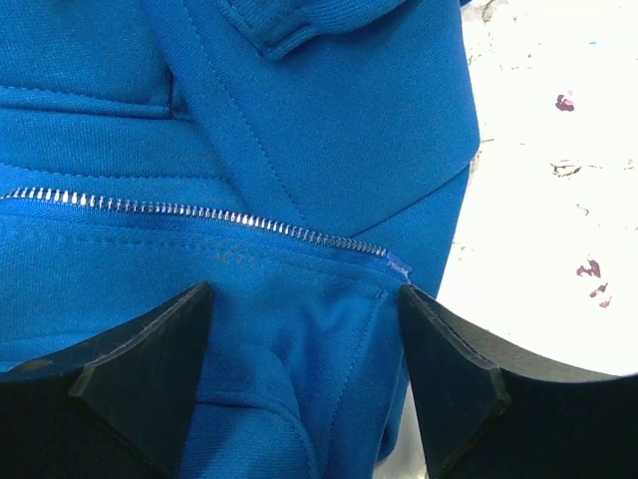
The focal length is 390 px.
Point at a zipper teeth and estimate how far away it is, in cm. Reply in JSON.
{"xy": [61, 197], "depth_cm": 12.1}
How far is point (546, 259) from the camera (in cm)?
16.4
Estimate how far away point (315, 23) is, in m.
0.10
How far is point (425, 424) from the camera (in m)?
0.11
